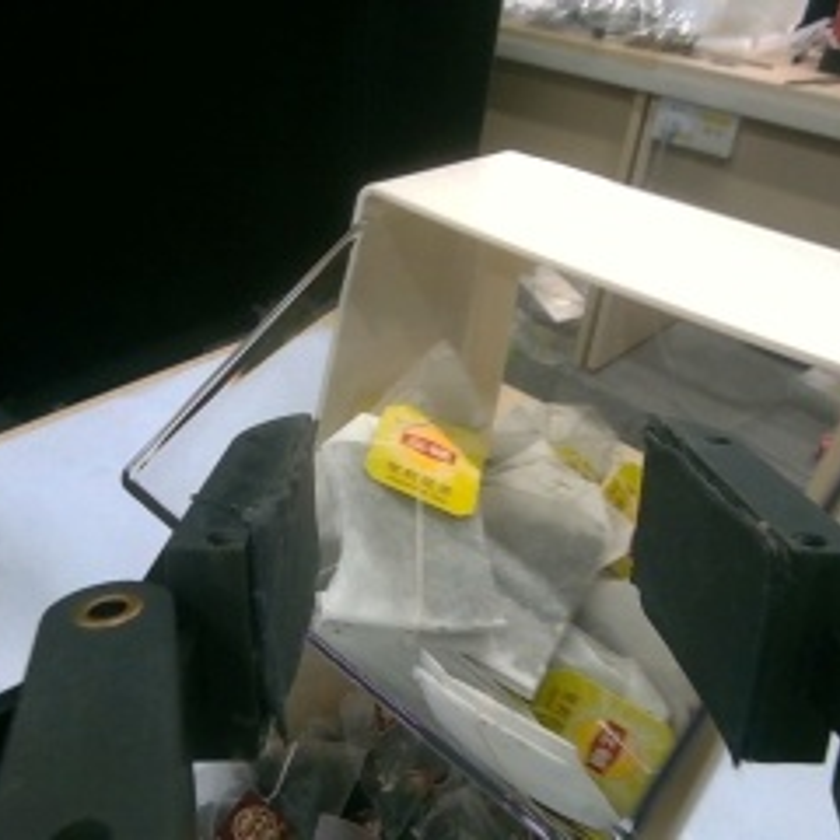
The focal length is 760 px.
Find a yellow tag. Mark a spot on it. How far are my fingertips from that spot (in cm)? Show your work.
Where the fingertips would meet: at (468, 464), depth ~ 11.2 cm
Yellow tag: at (428, 456), depth ~ 18.5 cm
Forward = object depth - fingertip depth = 18.5 - 11.2 = 7.3 cm
Right of the fingertips ~ -0.4 cm
Down from the fingertips ~ 0.2 cm
Distance = sqrt(forward**2 + right**2 + down**2) = sqrt(7.3**2 + (-0.4)**2 + 0.2**2) = 7.3 cm
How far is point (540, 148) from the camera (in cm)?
173.3
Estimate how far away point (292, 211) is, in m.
1.221
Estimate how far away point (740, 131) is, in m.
1.424
